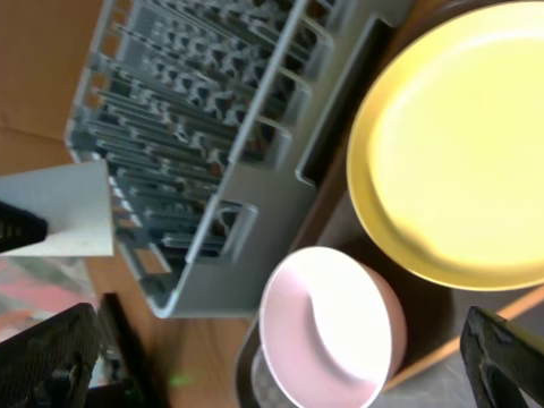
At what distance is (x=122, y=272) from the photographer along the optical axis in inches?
25.12

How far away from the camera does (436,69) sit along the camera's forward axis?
0.901 feet

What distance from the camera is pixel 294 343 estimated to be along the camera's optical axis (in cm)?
31.2

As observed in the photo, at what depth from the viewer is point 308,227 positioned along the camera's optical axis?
347 mm

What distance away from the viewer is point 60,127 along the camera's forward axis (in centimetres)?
79.5

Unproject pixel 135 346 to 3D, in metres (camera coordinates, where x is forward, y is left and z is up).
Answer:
(0.569, 0.211, -0.220)

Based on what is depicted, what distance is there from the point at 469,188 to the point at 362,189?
0.079 metres

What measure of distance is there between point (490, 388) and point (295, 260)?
217mm

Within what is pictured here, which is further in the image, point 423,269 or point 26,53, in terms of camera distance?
point 26,53

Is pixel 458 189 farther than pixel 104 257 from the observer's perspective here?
No

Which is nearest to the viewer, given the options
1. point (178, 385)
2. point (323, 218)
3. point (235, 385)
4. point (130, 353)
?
point (323, 218)

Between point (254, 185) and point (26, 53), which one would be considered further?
point (26, 53)

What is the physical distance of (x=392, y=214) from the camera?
0.287 meters

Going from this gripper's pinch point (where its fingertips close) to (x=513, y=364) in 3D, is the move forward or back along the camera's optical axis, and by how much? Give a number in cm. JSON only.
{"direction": "back", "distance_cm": 2.0}

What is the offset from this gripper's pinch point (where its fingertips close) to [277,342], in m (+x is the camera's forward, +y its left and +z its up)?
(0.213, -0.004, -0.082)

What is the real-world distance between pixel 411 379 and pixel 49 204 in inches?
11.25

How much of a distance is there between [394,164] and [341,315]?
13.1 cm

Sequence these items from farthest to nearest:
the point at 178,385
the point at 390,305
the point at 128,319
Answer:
the point at 128,319 → the point at 178,385 → the point at 390,305

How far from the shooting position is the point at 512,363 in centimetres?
7.5

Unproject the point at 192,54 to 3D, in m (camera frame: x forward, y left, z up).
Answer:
(0.524, 0.114, 0.213)

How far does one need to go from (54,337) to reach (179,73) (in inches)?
21.24

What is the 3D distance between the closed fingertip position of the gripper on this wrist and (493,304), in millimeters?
199

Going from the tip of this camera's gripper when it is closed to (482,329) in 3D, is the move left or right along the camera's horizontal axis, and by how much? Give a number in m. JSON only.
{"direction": "right", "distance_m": 0.049}

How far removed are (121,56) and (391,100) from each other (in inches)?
20.17

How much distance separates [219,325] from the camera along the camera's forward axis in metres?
0.431

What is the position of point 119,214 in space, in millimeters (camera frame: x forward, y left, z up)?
(472, 195, -14)

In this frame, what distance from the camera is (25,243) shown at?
24.5 cm
